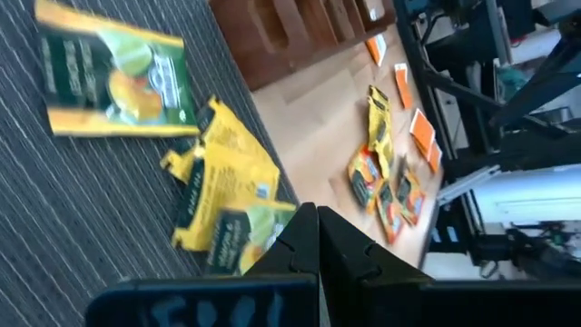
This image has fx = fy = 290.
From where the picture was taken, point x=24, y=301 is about 12.7 centimetres away.
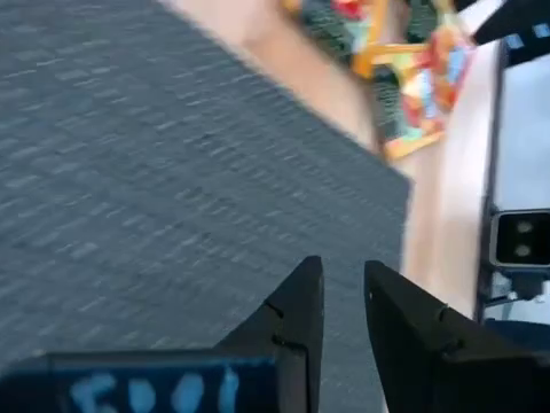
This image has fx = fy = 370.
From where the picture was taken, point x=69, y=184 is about 11.7 centimetres away.
